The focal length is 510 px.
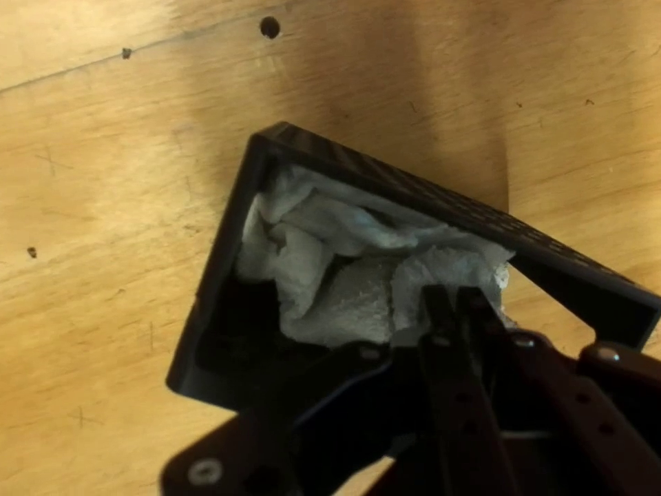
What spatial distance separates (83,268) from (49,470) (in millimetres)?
131

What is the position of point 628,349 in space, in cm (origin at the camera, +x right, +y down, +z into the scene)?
(7.1, 2.4, 11.6)

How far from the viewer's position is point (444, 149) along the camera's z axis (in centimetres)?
26.7

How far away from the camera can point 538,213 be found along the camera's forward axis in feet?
0.913

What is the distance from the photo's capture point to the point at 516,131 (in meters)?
0.265

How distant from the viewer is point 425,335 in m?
0.129

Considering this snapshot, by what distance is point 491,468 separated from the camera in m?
0.075

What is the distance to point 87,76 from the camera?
25.2cm

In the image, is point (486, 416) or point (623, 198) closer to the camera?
point (486, 416)

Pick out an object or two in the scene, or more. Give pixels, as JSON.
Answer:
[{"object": "box", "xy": [414, 197]}]

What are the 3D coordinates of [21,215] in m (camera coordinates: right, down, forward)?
(-0.158, -0.016, 0.269)

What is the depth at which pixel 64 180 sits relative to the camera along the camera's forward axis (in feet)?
0.870

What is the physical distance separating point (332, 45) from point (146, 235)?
0.453 ft

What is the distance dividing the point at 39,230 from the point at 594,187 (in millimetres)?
300

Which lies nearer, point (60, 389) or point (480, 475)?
point (480, 475)

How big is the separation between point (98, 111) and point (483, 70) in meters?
0.194

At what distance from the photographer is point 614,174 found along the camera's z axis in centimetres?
27.4

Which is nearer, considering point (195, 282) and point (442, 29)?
point (442, 29)
